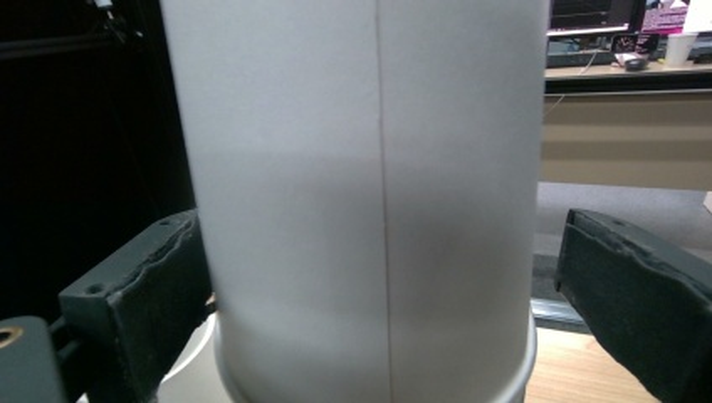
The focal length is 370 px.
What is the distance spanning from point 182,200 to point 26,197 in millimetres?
515

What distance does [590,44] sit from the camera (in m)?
1.525

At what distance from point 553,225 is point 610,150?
0.540 m

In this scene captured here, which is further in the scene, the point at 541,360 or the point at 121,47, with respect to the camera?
the point at 121,47

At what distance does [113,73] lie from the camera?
119.1 cm

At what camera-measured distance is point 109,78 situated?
3.883 ft

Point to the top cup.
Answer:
(370, 193)

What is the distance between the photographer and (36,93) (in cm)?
100.4

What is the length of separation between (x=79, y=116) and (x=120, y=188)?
0.268 m

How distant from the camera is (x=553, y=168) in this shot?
1.418m

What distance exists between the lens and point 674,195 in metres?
1.892

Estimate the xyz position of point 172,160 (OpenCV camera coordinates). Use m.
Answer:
(-0.709, -0.163, 1.414)

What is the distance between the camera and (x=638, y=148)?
1290mm

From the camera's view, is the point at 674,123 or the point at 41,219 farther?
the point at 674,123

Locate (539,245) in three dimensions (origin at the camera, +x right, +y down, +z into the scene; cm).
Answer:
(84.2, 19.9, 164.4)

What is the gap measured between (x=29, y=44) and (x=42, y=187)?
0.388 metres

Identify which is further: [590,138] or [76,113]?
[590,138]

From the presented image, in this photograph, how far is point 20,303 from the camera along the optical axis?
1014 mm
